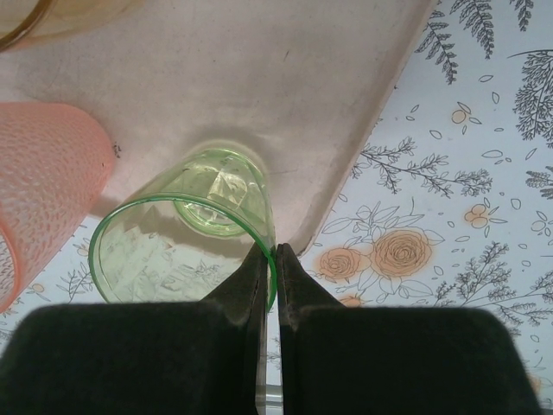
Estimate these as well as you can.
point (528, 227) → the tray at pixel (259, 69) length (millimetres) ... 191
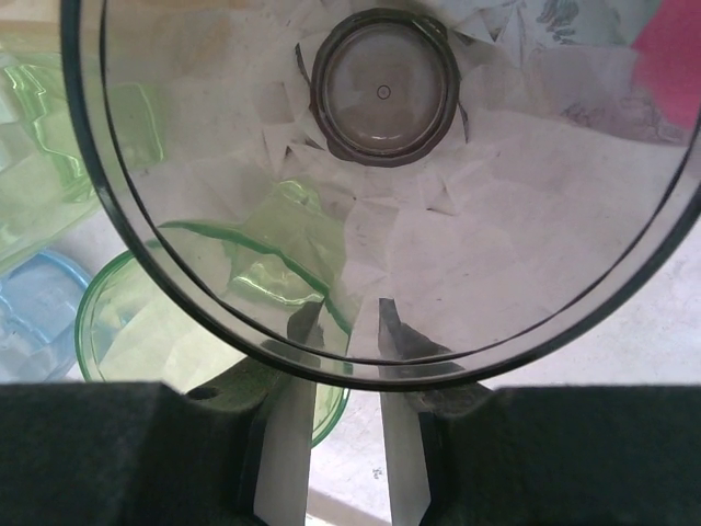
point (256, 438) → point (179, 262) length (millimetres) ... 28
